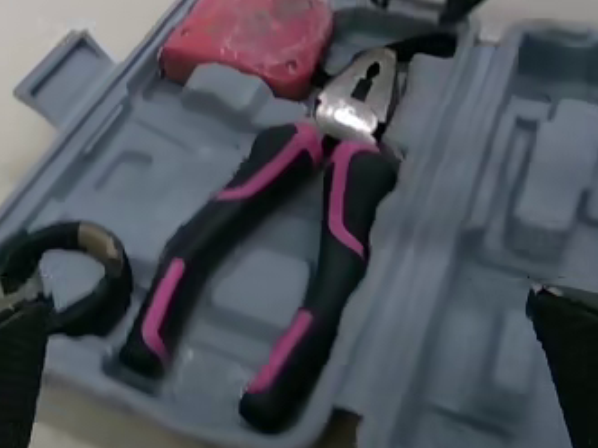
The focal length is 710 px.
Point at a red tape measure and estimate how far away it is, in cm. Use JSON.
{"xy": [246, 24], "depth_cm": 27.9}
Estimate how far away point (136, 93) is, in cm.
27.2
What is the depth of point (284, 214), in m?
0.231
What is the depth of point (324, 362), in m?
0.187
